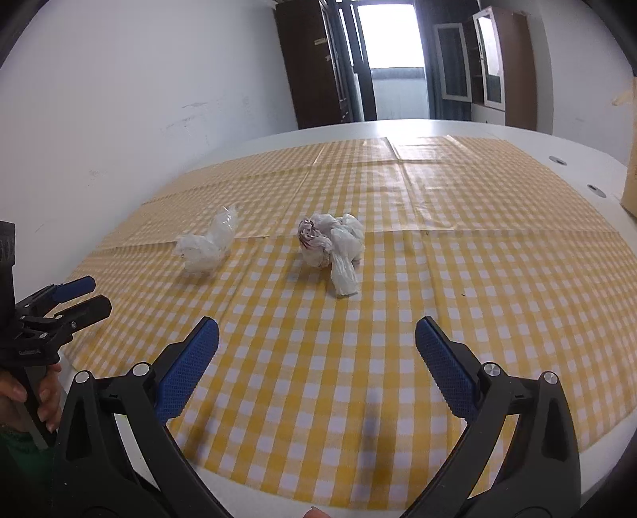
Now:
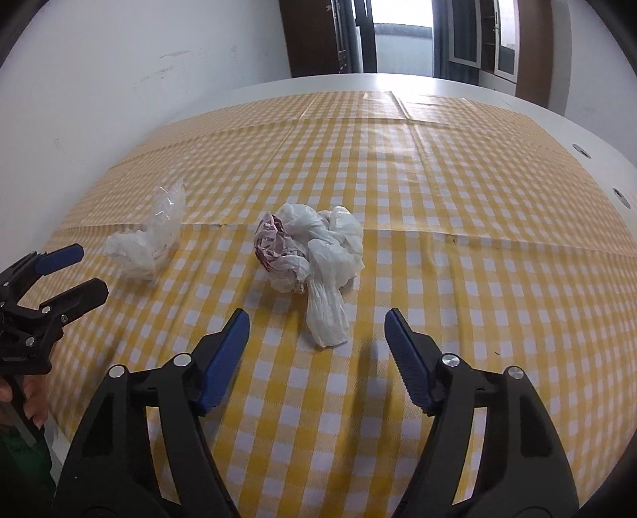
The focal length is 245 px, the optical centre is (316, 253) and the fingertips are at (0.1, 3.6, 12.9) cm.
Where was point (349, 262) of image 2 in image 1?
[355, 242]
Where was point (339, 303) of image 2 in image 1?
[351, 268]
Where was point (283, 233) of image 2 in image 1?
[315, 228]
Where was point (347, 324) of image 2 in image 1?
[356, 281]
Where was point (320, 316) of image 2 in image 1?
[340, 272]
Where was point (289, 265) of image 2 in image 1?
[320, 242]
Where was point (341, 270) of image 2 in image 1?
[351, 246]
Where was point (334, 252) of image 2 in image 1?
[346, 234]
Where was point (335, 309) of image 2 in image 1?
[348, 271]
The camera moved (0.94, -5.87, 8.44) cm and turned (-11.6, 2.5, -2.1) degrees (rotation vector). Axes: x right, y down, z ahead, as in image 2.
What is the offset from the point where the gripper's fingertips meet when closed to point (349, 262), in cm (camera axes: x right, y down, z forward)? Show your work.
Same point in image 1: (355, 242)
Lens distortion: small
Without the rotation = (355, 242) rotated by (11.6, -2.5, 2.1) degrees = (346, 193)
Disparity in y = 193 - 262 = -69 px
Pixels from centre = 193 - 253 = -60 px
Depth = (focal length * move down - pixels from centre * move ahead) / disparity = (245 * (-5.87) - (-60) * 8.44) / (-69) = (-1438.15 - (-506.4)) / (-69) = -931.75 / (-69) = 13.5 cm
Right of the camera = (x - centre x) * depth / focal length = (349 - 316) * 13.5 / 245 = 1.8 cm
Down from the camera = (y - centre y) * depth / focal length = (262 - 253) * 13.5 / 245 = 0.5 cm
From the fingertips = (right, down, depth) - fingertips = (1.8, 0.5, 13.5) - (0.1, 3.6, 12.9) = (1.7, -3.1, 0.6) cm
Is that point where the fingertips would close? no
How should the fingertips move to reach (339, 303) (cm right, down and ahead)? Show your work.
Same point in image 1: (351, 268)
Lens distortion: small
Without the rotation = (351, 268) rotated by (11.6, -2.5, 2.1) degrees = (341, 219)
Disparity in y = 219 - 303 = -84 px
Pixels from centre = 219 - 253 = -34 px
Depth = (focal length * move down - pixels from centre * move ahead) / disparity = (245 * (-5.87) - (-34) * 8.44) / (-84) = (-1438.15 - (-286.96)) / (-84) = -1151.19 / (-84) = 13.7 cm
Right of the camera = (x - centre x) * depth / focal length = (339 - 316) * 13.7 / 245 = 1.3 cm
Down from the camera = (y - centre y) * depth / focal length = (303 - 253) * 13.7 / 245 = 2.8 cm
From the fingertips = (right, down, depth) - fingertips = (1.3, 2.8, 13.7) - (0.1, 3.6, 12.9) = (1.2, -0.8, 0.8) cm
Is that point where the fingertips would close? maybe
